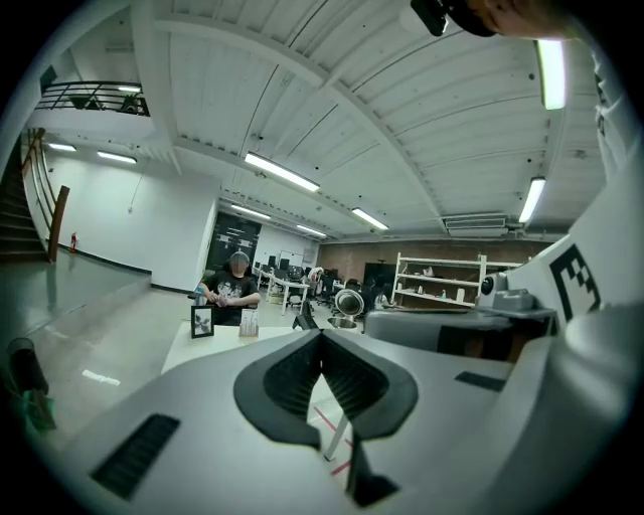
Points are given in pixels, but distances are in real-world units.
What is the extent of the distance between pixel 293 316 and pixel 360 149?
11.433 feet

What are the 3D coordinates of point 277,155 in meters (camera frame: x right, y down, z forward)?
(-0.716, -1.668, 2.170)

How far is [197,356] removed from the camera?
41.9 cm

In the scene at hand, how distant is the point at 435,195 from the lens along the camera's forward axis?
90.77 inches

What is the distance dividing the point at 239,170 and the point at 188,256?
88.13 inches

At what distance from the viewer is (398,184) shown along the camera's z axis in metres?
2.35

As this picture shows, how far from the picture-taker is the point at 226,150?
2070 mm

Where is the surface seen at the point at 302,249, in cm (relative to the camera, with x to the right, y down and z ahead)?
(-68.9, -25.9, 559.1)

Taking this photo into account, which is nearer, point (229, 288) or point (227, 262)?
point (229, 288)

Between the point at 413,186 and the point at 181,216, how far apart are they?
15.631 ft

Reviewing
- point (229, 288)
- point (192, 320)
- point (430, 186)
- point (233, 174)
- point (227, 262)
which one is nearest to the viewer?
point (192, 320)

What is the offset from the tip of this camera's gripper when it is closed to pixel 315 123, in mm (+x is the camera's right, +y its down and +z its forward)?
(-74, -1677, 1379)

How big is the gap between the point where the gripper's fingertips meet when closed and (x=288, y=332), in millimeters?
895

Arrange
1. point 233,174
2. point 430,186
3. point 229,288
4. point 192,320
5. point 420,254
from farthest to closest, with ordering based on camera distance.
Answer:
point 420,254
point 233,174
point 430,186
point 229,288
point 192,320

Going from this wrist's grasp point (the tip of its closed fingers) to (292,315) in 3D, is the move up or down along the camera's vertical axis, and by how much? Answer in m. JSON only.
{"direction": "down", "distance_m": 1.337}

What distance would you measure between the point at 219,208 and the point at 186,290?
9.852 feet

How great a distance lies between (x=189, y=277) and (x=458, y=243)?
6510mm

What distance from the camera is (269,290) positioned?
4.13m

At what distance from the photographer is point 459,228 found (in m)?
2.58

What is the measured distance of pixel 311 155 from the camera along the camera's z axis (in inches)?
82.52

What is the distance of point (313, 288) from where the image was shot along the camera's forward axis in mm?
4054

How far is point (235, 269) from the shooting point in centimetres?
154.5

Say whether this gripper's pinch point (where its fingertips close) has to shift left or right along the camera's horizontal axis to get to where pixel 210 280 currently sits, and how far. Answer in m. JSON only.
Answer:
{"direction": "left", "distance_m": 1.170}

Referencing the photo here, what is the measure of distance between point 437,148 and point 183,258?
493.7cm

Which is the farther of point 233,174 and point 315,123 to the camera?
point 233,174

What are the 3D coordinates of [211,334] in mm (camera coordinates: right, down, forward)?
(-521, 372, 589)
